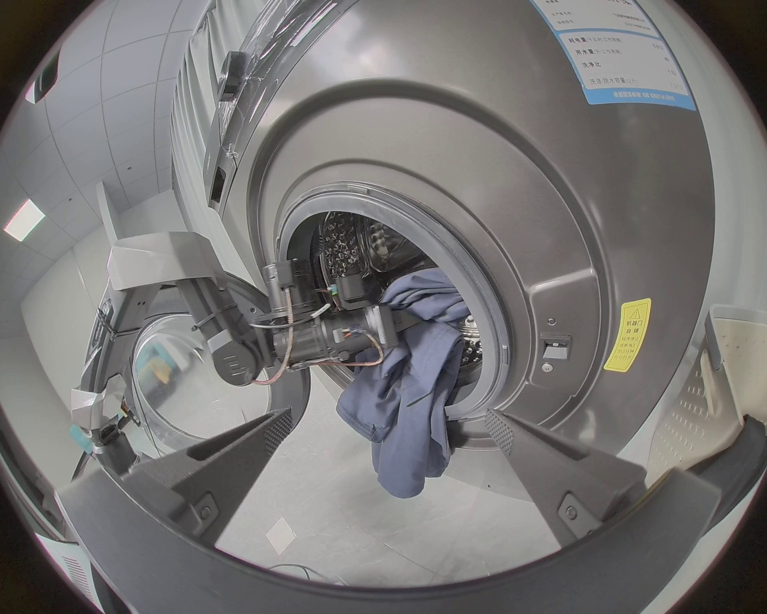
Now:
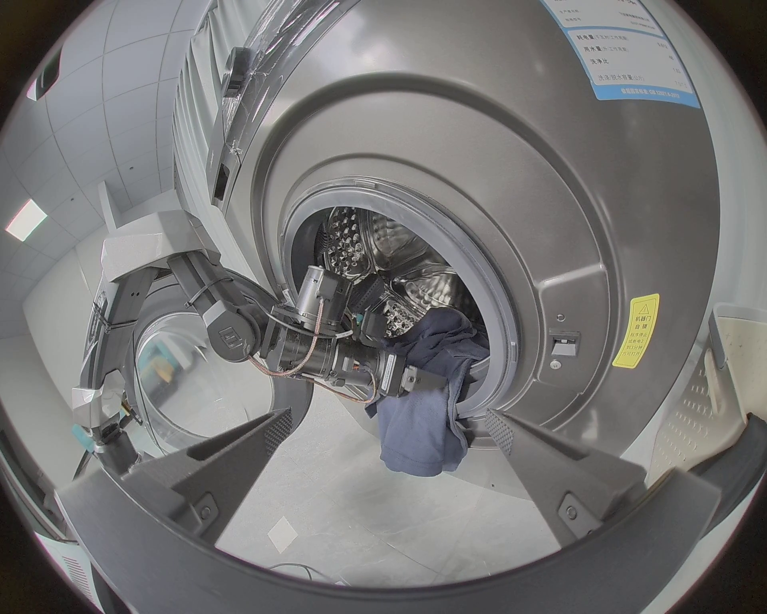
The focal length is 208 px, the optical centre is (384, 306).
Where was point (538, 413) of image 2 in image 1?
[534, 414]
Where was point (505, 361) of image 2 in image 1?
[497, 364]
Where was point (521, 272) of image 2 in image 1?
[512, 277]
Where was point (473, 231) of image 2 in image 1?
[465, 236]
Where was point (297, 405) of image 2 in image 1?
[295, 406]
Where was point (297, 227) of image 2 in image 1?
[293, 230]
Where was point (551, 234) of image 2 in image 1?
[541, 239]
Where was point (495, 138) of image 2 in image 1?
[485, 144]
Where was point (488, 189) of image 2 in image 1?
[478, 195]
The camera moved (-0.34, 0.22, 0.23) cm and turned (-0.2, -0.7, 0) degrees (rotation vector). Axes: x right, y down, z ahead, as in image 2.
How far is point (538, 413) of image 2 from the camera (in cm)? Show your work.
Same point in image 1: (534, 414)
Lens distortion: too large to triangulate
Depth ~ 15.7 cm
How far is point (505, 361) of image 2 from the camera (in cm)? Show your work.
Same point in image 1: (497, 364)
Lens distortion: too large to triangulate
Depth ~ 14.9 cm
